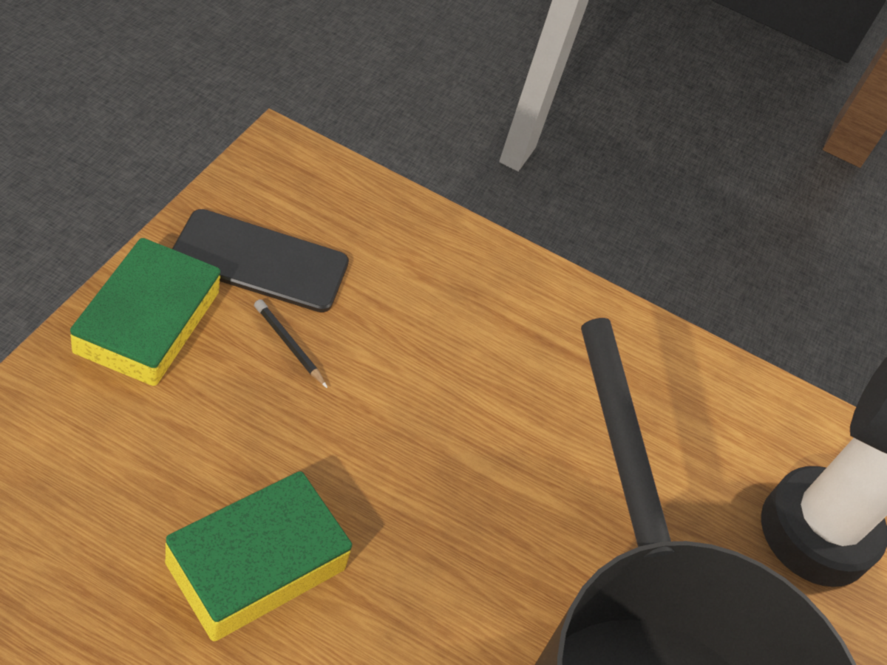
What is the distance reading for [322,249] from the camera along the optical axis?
96.3 centimetres

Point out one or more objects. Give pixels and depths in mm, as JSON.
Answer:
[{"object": "sponge", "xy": [145, 311], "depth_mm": 856}]

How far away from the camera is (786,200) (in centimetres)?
246.2

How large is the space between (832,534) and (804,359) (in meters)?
1.395

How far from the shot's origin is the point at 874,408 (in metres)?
0.746

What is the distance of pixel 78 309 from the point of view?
34.68 inches

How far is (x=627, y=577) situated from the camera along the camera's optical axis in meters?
0.743

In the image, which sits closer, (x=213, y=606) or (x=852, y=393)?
(x=213, y=606)

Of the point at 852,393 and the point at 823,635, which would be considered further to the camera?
the point at 852,393

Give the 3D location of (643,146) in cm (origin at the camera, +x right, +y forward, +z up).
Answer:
(44.8, 247.6, 41.7)

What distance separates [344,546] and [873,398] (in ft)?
1.244

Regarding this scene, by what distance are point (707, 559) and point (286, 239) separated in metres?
0.450

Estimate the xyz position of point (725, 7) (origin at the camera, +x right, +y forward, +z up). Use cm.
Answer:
(74.2, 290.7, 85.5)

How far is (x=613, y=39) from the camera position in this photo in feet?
8.897

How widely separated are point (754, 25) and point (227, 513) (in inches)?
98.82

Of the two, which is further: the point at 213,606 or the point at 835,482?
the point at 835,482

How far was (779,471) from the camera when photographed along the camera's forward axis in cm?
92.5

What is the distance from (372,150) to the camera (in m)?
2.286
